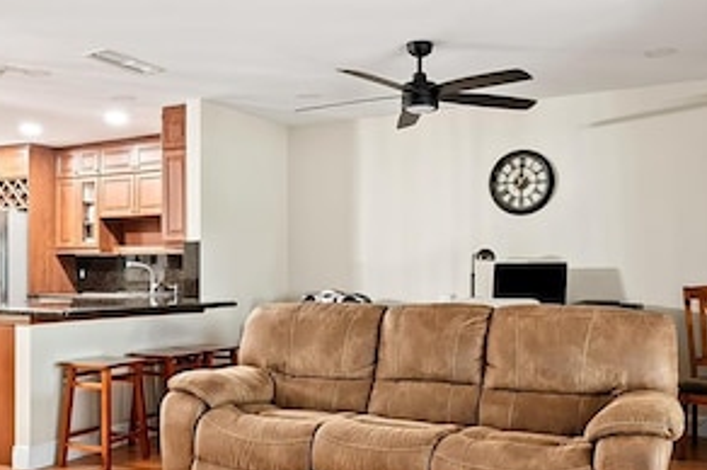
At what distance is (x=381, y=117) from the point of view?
673 cm

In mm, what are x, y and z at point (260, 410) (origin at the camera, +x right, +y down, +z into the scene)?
(-463, 878, 3720)

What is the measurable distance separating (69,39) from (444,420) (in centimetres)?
302

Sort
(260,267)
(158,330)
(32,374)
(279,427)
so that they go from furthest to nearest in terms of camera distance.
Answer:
(260,267), (158,330), (32,374), (279,427)

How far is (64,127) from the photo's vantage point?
23.1 feet

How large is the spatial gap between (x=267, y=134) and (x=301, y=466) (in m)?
4.10

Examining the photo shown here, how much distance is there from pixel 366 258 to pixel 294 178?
106 centimetres

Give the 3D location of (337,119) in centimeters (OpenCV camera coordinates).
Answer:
(-14, -101, 681)

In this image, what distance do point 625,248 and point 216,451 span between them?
3.63 metres

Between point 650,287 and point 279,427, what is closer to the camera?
point 279,427

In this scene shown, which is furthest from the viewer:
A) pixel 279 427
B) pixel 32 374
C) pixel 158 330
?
pixel 158 330

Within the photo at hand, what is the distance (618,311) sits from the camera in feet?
11.5

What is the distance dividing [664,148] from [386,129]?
230cm

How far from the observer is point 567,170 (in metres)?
5.93

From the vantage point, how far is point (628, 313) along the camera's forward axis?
346cm

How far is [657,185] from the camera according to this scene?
5613mm

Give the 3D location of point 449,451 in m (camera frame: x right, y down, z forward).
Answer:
(0.38, 0.87, 2.98)

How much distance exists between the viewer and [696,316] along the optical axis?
5387mm

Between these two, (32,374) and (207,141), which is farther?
(207,141)

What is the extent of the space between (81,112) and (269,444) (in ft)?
13.7

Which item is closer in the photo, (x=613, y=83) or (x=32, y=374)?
(x=32, y=374)

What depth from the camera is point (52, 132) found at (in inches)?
286

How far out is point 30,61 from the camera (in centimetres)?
492
